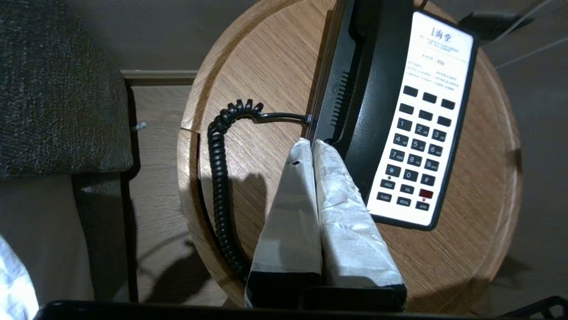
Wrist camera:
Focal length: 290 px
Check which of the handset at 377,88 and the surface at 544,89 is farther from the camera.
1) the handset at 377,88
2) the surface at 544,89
2) the surface at 544,89
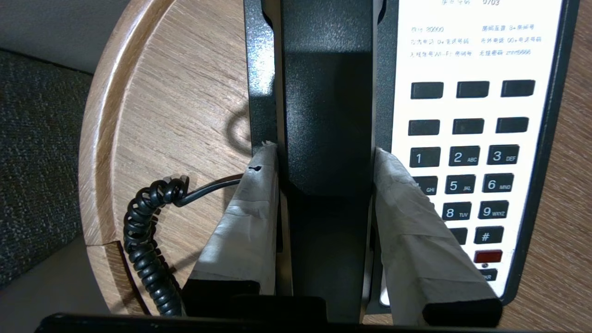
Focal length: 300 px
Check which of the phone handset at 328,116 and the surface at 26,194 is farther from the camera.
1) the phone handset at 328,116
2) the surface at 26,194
2) the surface at 26,194
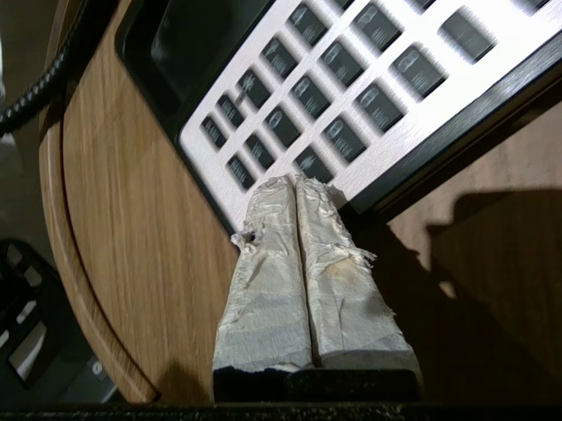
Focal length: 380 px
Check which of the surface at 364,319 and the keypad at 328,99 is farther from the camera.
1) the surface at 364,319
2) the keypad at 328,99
2) the keypad at 328,99
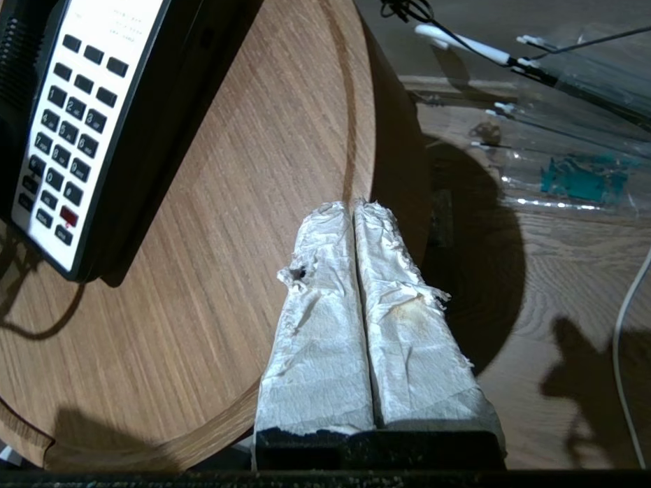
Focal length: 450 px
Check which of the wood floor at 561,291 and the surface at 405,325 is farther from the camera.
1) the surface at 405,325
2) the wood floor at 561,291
2) the wood floor at 561,291
